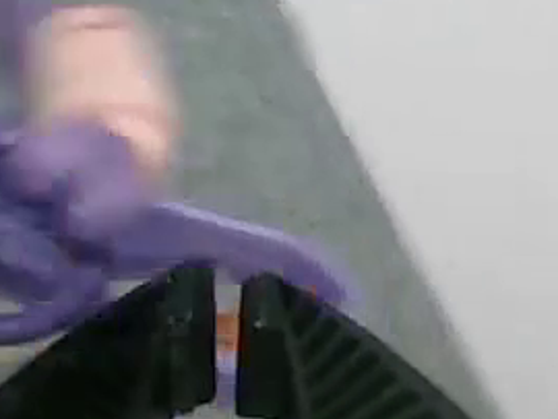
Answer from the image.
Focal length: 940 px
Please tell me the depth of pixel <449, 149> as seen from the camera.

49.5 cm.

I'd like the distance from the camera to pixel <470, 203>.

49.6 cm.

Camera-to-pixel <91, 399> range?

10.5 cm.

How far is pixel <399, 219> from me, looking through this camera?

52.0 cm.

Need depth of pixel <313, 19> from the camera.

52.3 cm.

